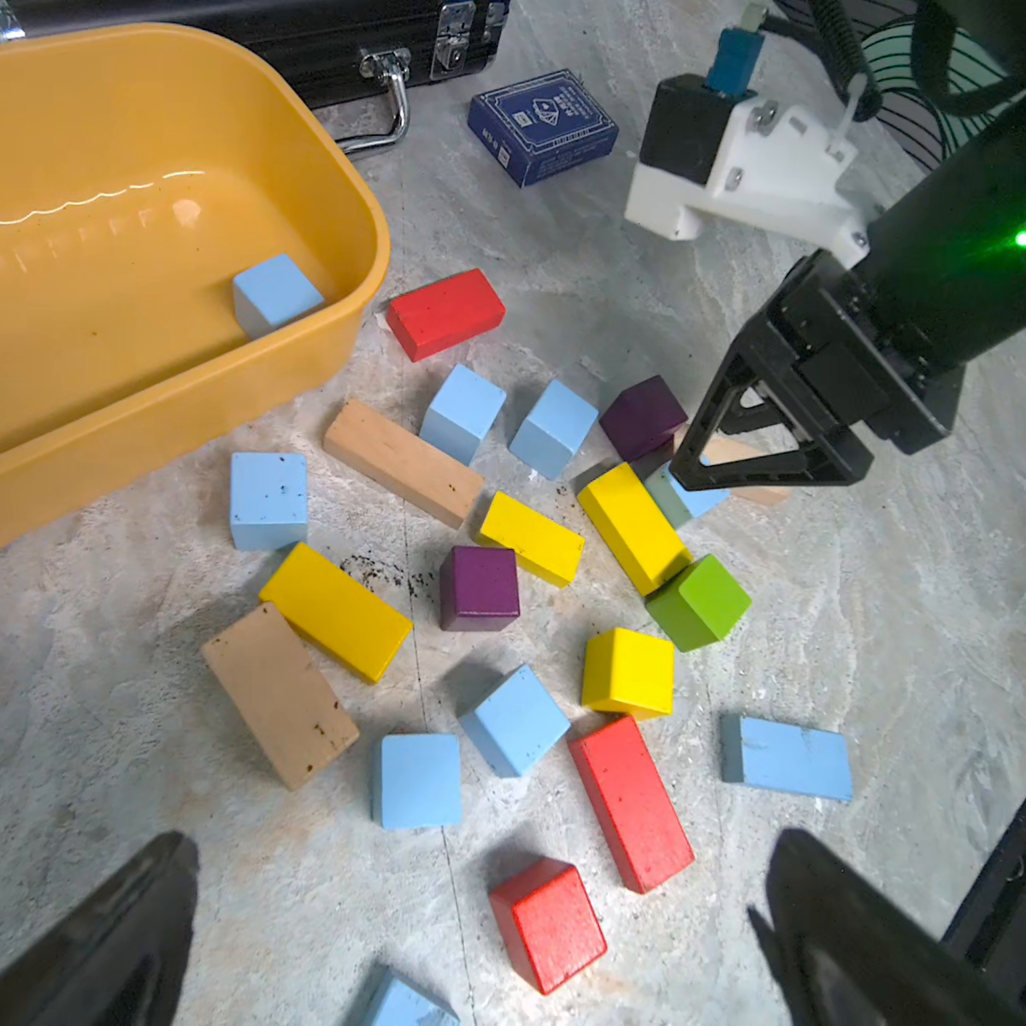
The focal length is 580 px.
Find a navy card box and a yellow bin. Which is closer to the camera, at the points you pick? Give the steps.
Navy card box: at (542, 123), depth ≈ 38.0 cm
Yellow bin: at (372, 232), depth ≈ 25.4 cm
Comparison: 25.4 < 38.0
Closer: yellow bin
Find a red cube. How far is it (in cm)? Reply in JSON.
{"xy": [546, 922], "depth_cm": 20.6}
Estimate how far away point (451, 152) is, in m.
0.38
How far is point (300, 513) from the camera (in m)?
0.23
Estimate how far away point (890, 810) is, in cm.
29.5
